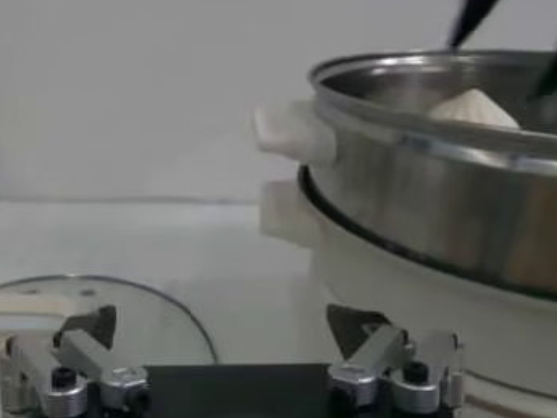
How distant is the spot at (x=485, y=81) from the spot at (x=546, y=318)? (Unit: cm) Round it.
About 26 cm.
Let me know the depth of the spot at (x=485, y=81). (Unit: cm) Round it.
About 47 cm.
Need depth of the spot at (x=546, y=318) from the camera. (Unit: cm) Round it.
About 26 cm.
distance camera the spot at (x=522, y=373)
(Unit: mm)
About 284 mm.
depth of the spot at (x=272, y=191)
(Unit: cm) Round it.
About 39 cm.
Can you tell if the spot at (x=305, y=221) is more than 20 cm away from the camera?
Yes.
